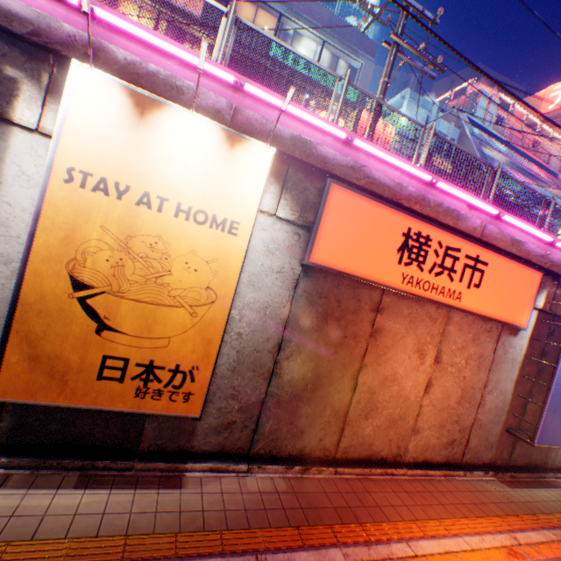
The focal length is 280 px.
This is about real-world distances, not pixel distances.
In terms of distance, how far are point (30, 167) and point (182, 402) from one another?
4036 mm

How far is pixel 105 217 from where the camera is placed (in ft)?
12.2

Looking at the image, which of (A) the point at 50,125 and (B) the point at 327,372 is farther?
(B) the point at 327,372

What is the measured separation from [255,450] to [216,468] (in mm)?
780

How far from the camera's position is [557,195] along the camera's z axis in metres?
29.5

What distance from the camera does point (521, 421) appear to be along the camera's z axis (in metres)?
8.20

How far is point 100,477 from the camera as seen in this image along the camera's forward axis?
4430mm

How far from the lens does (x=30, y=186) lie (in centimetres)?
398

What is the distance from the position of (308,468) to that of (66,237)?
5996 mm

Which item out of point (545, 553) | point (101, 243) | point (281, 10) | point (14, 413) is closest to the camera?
point (101, 243)

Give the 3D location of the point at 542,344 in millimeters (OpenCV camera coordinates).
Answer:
(7550, 1834, 8094)

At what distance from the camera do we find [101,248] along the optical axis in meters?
3.75

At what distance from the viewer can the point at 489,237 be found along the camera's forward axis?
6648 millimetres

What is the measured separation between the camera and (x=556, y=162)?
32281mm

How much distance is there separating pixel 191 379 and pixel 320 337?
2.63 metres

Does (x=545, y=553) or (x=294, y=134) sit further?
(x=545, y=553)

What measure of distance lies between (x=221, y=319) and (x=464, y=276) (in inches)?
226

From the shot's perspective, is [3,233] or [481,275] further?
[481,275]

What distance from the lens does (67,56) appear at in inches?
149

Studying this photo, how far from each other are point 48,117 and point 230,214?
2806 millimetres

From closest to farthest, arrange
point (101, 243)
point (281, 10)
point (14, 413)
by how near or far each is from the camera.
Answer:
point (101, 243) → point (14, 413) → point (281, 10)

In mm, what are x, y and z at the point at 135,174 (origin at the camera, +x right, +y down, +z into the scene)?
(-1953, -1422, 3775)

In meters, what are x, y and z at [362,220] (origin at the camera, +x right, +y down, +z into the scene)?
(1.63, -1.19, 5.57)
